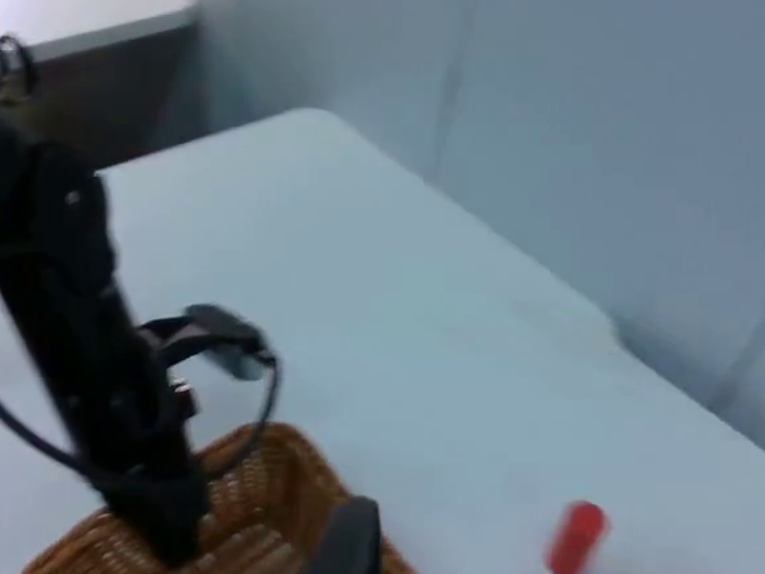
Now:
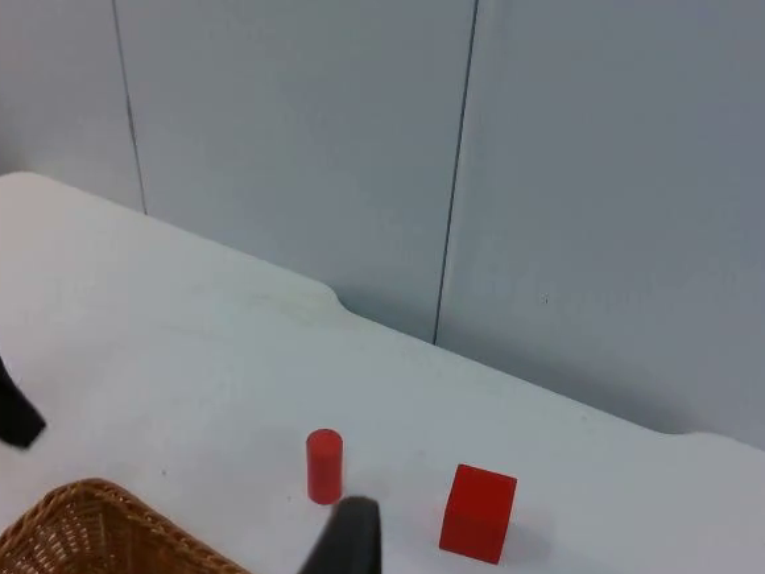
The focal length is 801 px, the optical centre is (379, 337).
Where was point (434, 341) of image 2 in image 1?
[719, 411]
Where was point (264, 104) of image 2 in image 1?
[600, 108]
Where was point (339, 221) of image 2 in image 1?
[645, 252]
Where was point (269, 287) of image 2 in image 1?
[541, 301]
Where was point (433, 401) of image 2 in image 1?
[711, 492]
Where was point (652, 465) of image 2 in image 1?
out of view
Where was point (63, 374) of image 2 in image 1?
[323, 350]
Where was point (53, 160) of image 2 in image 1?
[346, 110]
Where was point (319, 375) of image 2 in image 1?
[584, 422]
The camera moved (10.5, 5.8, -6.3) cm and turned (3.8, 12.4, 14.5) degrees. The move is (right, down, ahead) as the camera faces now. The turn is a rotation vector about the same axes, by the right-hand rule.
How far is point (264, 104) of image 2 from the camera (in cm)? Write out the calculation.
In image 1: (600, 108)
Lens distortion: small
Without the rotation = (600, 108) rotated by (-3.8, -12.4, -14.5) degrees = (367, 145)
Shift in x = 367 − 264 = 103 px
Pixels from centre = 367 − 379 = -12 px
Depth = (focal length × move right − pixels from centre × move ahead) / shift = (801 × 10.5 − (-12) × (-6.3)) / 103 = (8410.5 − 75.6) / 103 = 8334.9 / 103 = 80.9 cm
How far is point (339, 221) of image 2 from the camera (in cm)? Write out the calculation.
In image 1: (645, 252)
Lens distortion: small
Without the rotation = (645, 252) rotated by (-3.8, -12.4, -14.5) degrees = (442, 268)
Shift in x = 442 − 339 = 103 px
Pixels from centre = 442 − 379 = 63 px
Depth = (focal length × move right − pixels from centre × move ahead) / shift = (801 × 10.5 − 63 × (-6.3)) / 103 = (8410.5 − (-396.9)) / 103 = 8807.4 / 103 = 85.5 cm
